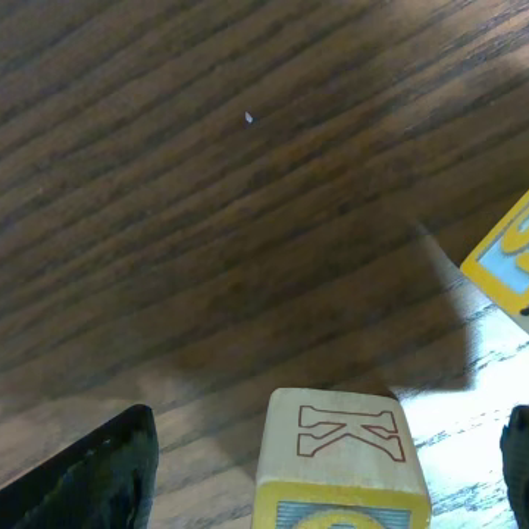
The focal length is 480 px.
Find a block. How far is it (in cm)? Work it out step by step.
Position in the image: (340, 475)
Endpoints: (260, 458), (416, 458)
Size in pixels = 416 - 260 = 156 px
True size: about 2.8 cm
Depth = focal length * true size / size in pixels = 480 * 2.8 / 156 = 8.6 cm
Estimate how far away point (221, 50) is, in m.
0.088
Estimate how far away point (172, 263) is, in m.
0.098
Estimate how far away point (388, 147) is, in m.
0.094
